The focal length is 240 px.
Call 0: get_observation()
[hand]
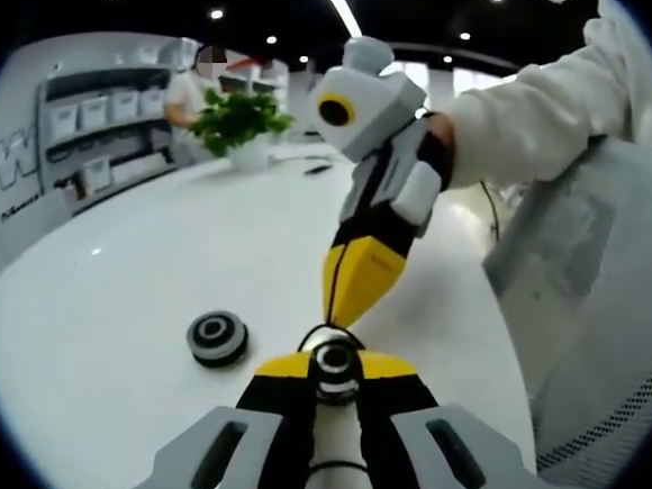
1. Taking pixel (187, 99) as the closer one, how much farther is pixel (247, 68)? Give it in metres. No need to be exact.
1.64 m.
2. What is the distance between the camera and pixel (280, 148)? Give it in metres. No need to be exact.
1.39 m.
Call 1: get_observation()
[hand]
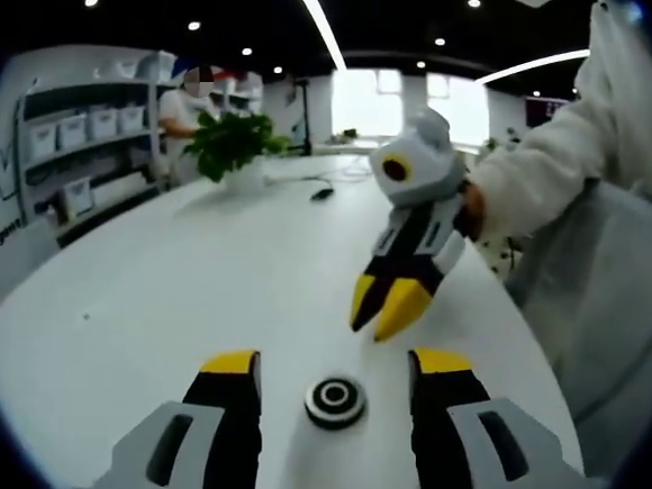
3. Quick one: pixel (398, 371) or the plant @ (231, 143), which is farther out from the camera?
The plant @ (231, 143).
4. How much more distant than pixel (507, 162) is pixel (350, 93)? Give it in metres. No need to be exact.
4.32 m.
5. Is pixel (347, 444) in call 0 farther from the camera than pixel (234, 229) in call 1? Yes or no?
No.
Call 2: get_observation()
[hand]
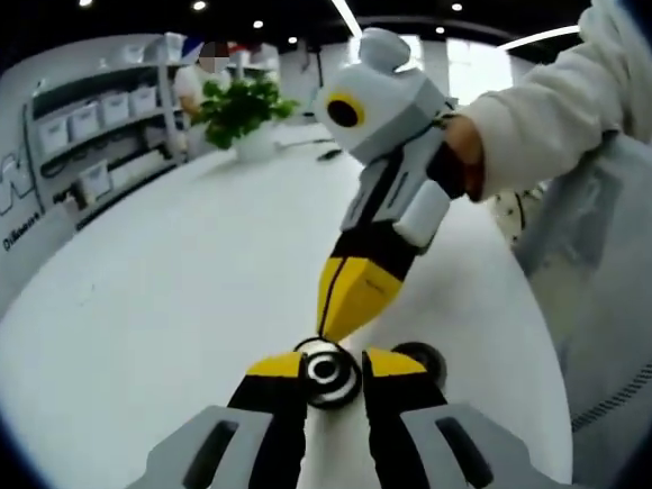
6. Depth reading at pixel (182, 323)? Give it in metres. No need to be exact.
0.19 m.
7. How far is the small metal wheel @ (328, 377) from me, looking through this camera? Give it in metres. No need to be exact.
0.12 m.
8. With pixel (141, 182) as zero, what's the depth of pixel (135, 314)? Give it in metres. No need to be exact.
-1.62 m.
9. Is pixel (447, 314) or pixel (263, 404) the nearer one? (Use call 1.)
Pixel (263, 404).
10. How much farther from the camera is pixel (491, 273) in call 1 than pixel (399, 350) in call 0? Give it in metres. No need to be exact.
0.14 m.
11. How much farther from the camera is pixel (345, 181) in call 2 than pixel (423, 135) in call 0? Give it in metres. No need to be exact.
0.33 m.
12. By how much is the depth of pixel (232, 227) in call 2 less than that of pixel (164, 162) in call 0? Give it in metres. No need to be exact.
1.72 m.
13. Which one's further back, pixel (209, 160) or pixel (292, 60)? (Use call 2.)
Pixel (292, 60).
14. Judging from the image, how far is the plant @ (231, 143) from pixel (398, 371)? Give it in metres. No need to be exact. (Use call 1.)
0.72 m.
